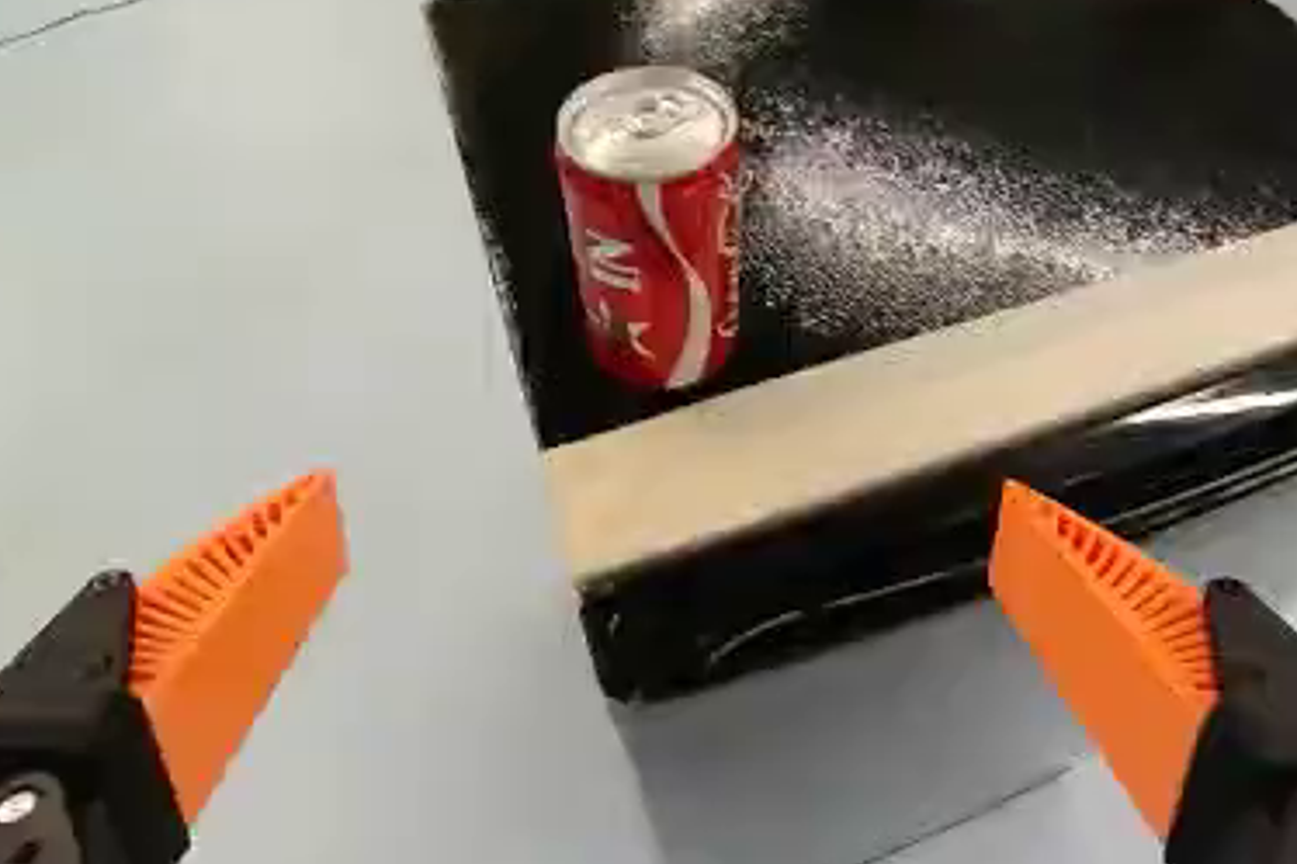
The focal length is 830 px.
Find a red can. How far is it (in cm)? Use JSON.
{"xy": [650, 230], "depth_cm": 26.6}
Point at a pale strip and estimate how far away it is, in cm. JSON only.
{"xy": [1059, 383], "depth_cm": 30.8}
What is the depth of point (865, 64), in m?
0.450
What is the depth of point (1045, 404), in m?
0.302
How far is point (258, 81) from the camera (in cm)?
189.3
